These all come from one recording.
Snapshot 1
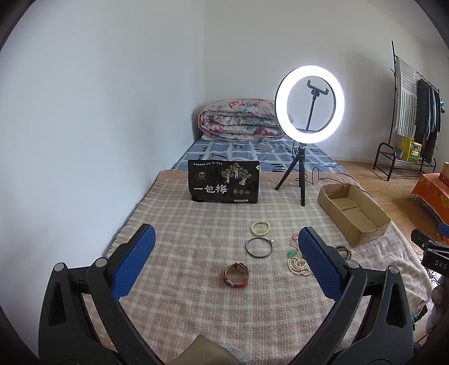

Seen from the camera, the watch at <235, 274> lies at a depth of 34 centimeters.
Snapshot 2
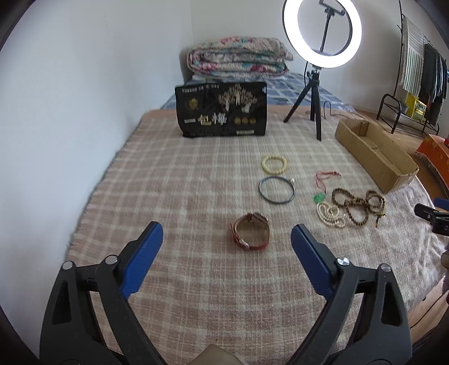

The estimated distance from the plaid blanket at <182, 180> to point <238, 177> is 11 centimeters.
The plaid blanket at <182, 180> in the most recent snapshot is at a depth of 35 centimeters.
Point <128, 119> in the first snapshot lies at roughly 49 centimeters from the camera.
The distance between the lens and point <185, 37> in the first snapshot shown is 89 centimeters.
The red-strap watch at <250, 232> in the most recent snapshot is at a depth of 26 centimeters.
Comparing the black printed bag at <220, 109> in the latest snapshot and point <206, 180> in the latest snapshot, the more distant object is the black printed bag at <220, 109> in the latest snapshot.
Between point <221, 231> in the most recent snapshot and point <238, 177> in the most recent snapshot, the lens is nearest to point <221, 231> in the most recent snapshot.
